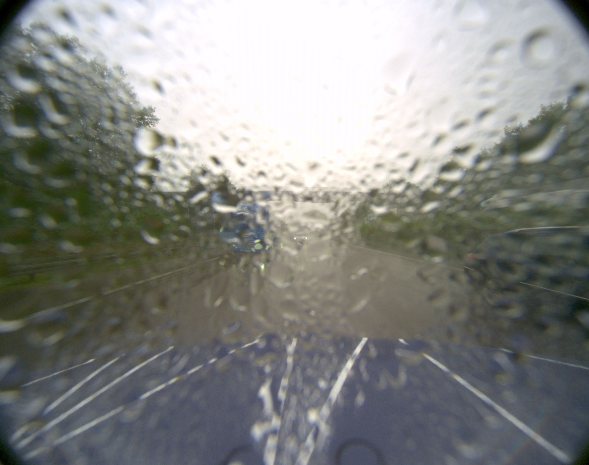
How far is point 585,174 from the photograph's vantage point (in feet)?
82.3

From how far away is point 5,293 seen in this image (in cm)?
665

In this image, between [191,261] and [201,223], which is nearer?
[191,261]

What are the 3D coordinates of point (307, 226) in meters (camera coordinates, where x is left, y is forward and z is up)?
(-0.19, 3.17, 0.13)

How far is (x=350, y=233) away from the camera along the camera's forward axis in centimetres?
2873

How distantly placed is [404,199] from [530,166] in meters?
31.7

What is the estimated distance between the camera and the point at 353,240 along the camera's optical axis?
81.5 feet

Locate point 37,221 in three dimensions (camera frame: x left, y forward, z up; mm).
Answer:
(15503, 12413, 777)

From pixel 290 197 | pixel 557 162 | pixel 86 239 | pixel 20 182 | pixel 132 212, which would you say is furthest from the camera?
pixel 290 197

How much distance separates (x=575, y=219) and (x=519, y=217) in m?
1.25

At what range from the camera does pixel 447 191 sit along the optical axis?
4363cm

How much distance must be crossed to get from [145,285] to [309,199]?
45050 mm

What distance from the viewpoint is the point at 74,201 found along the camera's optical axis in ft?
53.1

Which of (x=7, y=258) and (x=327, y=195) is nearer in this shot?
(x=7, y=258)

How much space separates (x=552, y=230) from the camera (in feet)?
20.3

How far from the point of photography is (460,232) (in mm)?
9275

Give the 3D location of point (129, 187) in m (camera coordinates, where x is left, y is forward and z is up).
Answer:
(20.95, 26.07, 5.91)

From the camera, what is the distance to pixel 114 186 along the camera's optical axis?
81.2 feet

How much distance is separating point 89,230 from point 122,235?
90.0 inches

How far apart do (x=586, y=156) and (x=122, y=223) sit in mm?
50541

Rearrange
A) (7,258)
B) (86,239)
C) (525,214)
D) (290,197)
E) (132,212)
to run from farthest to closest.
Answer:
(290,197)
(132,212)
(86,239)
(7,258)
(525,214)

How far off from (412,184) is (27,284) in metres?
82.7

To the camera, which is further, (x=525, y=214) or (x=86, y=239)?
(x=86, y=239)
